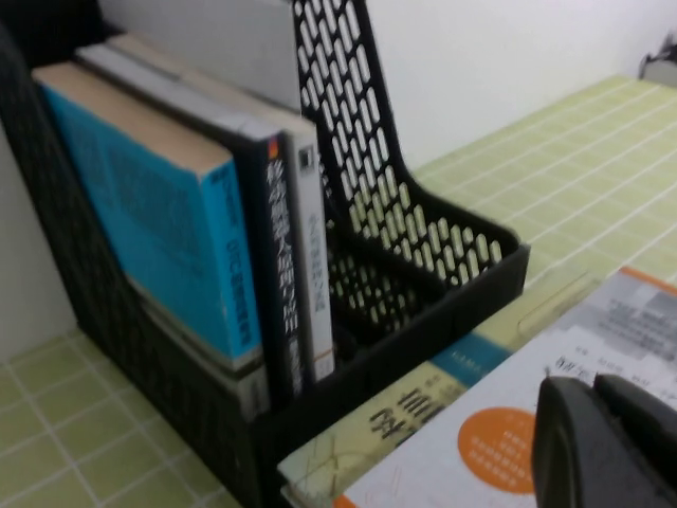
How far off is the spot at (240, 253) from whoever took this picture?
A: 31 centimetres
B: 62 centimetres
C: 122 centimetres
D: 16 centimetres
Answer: A
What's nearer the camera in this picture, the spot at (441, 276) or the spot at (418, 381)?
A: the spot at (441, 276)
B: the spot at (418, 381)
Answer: B
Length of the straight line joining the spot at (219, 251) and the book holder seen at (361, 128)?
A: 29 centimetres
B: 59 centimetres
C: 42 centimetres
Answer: A
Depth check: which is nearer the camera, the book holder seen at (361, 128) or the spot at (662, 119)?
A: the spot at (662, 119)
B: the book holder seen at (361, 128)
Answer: B
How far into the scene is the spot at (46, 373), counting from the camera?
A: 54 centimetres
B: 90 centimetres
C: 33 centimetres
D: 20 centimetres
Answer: A
